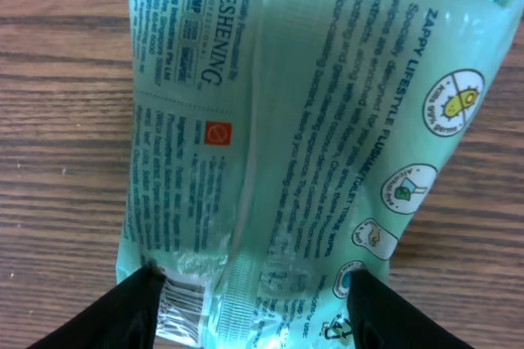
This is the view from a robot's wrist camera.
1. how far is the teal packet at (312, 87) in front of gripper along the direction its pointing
Approx. 0.5 cm
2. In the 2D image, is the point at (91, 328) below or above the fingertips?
Below
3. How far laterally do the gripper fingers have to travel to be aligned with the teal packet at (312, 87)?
Right by 1.3 cm
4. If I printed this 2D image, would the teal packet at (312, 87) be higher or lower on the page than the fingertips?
Higher
